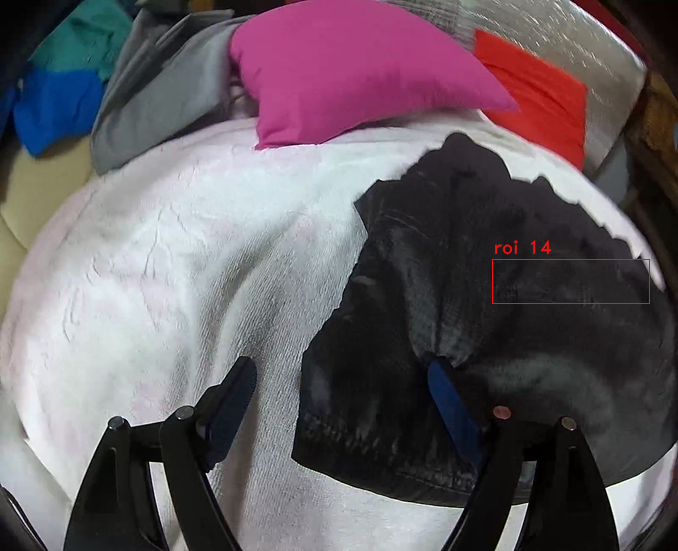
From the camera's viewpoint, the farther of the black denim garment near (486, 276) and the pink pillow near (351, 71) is the pink pillow.
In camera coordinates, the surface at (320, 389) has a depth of 4 inches.
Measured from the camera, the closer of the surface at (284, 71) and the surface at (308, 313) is the surface at (308, 313).
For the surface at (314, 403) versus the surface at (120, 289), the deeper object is the surface at (120, 289).
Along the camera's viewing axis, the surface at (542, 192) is 9 inches out.
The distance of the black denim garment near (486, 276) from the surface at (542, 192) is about 9 inches.
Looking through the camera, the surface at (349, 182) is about 9 inches away.
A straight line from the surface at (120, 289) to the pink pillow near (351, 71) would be 13 inches long.
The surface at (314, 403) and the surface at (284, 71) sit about 14 inches from each other.
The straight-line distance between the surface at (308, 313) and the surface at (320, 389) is 3 inches.
